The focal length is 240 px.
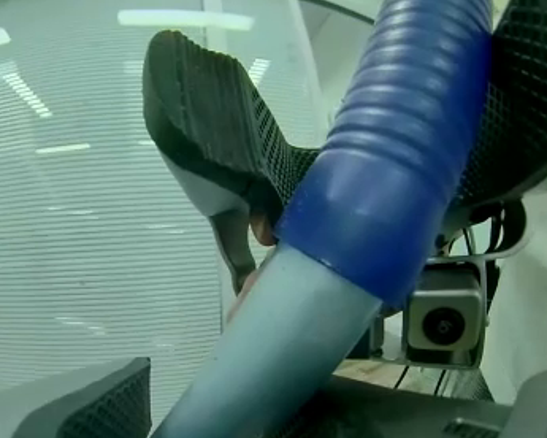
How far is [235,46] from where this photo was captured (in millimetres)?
1039

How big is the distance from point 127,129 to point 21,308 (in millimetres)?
874

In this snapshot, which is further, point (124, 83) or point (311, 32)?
point (311, 32)

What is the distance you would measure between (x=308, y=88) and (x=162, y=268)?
43.96 inches

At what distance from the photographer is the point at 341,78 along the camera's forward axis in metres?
3.041

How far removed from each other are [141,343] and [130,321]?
108 mm

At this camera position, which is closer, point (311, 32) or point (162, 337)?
point (162, 337)

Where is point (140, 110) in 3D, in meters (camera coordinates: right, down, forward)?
(-0.511, -0.462, 0.829)

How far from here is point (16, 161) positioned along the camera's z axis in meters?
0.582

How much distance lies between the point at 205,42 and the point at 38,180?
0.971 metres

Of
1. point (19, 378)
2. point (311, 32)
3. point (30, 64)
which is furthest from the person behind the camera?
point (311, 32)

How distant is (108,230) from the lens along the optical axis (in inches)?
29.47

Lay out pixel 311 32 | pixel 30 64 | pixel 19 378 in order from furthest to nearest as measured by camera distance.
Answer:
pixel 311 32 > pixel 30 64 > pixel 19 378

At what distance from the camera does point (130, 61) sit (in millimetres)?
818

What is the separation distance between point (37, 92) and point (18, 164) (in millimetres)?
333

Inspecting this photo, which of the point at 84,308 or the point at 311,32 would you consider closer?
the point at 84,308

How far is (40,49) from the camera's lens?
625 millimetres

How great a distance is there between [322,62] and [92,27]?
320.6 centimetres

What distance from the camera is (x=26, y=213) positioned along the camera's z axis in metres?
0.595

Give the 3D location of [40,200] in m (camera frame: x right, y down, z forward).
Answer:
(-0.869, -0.093, 0.627)

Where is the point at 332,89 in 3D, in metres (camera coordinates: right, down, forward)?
(0.875, -1.764, 3.255)

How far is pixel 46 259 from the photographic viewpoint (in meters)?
0.626

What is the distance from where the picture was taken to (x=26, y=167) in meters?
0.602
